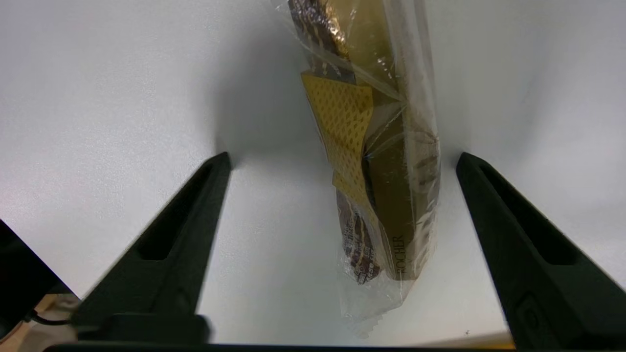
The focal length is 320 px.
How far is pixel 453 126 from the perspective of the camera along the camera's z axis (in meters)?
0.117

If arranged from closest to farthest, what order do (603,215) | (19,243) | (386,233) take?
(386,233), (603,215), (19,243)

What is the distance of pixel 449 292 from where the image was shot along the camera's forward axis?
0.536 feet

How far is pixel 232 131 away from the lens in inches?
4.68

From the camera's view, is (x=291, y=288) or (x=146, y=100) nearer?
(x=146, y=100)

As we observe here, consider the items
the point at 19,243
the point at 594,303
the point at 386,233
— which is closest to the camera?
the point at 594,303

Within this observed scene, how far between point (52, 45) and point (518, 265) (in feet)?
0.514

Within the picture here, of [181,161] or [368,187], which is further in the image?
[181,161]

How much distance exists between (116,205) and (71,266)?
0.051 meters

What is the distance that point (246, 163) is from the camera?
0.126 m

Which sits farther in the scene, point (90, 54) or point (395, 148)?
point (90, 54)

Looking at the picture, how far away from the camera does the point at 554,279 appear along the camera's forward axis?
2.69 inches

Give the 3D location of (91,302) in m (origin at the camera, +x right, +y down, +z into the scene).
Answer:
(-0.045, 0.025, 0.063)

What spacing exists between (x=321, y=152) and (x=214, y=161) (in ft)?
0.129

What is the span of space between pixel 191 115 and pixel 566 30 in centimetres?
13.0

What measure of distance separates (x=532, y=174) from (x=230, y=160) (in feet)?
0.401

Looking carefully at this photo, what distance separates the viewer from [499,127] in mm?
118

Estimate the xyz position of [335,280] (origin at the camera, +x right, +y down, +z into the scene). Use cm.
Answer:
(1.0, 5.1, 15.8)

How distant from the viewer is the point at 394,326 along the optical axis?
176 mm

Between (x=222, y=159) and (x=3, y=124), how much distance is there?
85 mm

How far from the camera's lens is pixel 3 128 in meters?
0.120

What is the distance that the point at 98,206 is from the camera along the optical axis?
0.451 ft

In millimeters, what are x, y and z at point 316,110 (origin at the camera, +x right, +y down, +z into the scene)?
(0, -21, 99)
